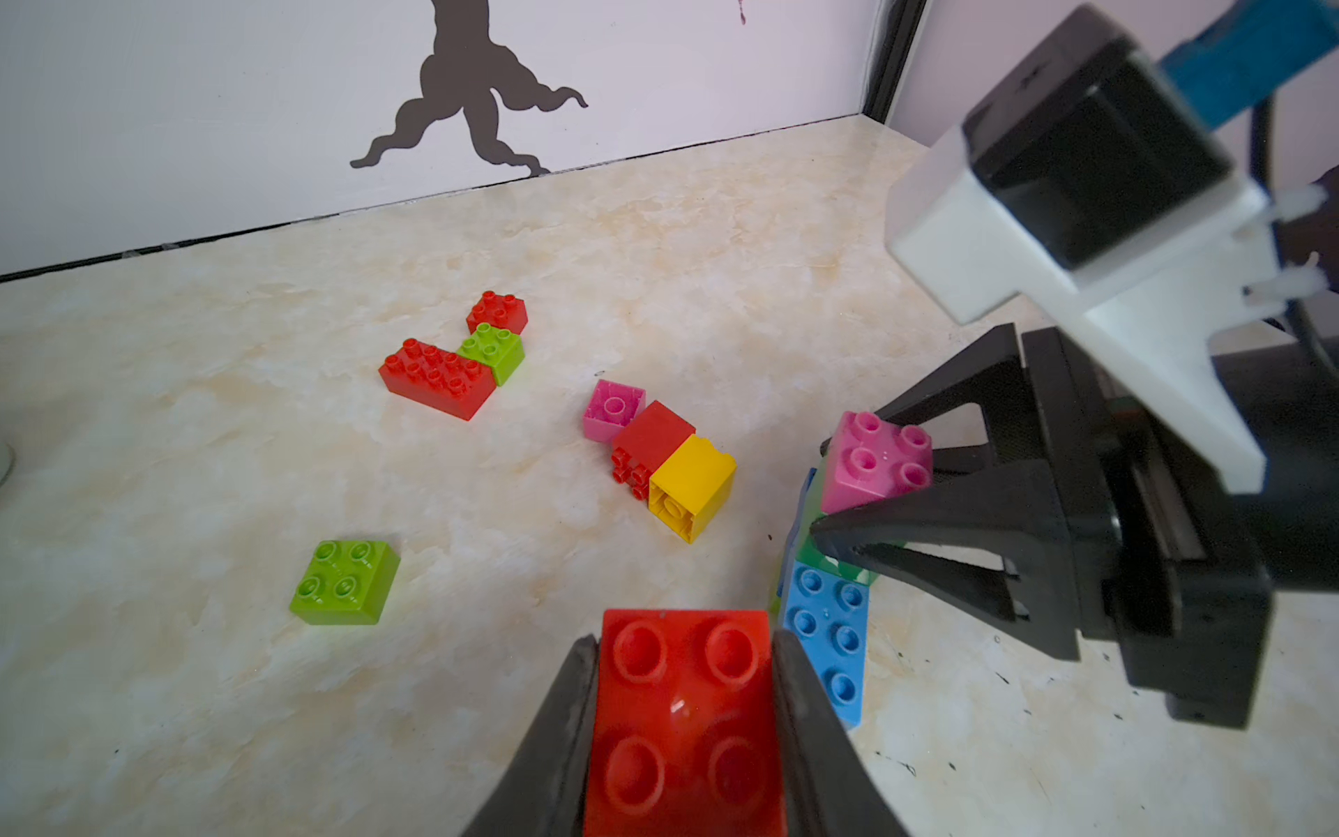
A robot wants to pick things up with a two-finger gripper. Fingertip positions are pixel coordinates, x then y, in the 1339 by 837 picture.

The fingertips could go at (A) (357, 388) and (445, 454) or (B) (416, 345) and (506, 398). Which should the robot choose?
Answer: B

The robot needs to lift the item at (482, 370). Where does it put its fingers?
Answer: [[443, 333], [541, 368]]

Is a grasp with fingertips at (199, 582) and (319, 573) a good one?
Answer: No

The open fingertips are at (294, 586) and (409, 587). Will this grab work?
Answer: Yes

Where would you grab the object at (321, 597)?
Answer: [[312, 665], [375, 521]]

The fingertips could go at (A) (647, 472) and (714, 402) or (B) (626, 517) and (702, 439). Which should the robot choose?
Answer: B

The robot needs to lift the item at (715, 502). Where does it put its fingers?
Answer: [[623, 535], [704, 425]]

